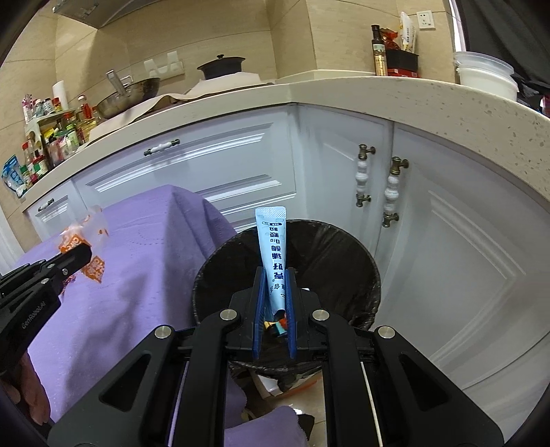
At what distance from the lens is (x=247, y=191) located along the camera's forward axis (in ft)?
2.316

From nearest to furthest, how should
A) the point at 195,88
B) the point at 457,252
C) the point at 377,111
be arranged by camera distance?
the point at 457,252 < the point at 377,111 < the point at 195,88

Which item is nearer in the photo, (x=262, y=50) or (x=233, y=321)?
(x=233, y=321)

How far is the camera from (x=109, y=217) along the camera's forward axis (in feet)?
1.211

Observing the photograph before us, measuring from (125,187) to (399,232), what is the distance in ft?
2.490

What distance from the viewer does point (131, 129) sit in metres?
0.466

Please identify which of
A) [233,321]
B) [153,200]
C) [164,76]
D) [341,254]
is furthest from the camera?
[164,76]

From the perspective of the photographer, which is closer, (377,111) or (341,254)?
(377,111)

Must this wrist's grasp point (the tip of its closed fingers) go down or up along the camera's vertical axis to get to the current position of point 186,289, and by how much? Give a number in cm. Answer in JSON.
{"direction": "down", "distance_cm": 6.0}

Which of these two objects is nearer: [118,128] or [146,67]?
[118,128]

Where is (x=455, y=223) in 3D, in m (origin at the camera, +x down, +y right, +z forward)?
(0.001, 0.221, 0.190)

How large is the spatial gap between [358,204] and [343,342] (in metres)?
0.343

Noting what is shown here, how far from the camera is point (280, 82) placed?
880 mm

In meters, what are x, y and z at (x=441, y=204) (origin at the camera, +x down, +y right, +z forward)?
(-0.022, 0.212, 0.210)

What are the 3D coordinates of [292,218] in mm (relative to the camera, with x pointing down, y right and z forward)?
(-14, 64, 812)

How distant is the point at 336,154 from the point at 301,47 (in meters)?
0.529

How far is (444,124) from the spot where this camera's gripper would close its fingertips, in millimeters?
216

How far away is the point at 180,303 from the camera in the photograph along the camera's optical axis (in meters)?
0.233

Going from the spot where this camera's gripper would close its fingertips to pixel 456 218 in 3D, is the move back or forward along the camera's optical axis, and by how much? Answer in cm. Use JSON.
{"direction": "forward", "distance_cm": 5.9}

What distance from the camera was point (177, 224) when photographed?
1.182ft

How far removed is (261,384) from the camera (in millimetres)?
397

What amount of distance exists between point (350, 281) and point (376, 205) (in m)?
0.145

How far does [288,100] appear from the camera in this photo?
0.550 metres

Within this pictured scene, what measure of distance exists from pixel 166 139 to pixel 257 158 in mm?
292

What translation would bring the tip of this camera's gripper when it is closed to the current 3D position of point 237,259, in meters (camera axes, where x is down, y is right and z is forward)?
(0.033, -0.074, 0.260)

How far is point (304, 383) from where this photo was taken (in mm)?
459

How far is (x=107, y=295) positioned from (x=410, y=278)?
45.5 centimetres
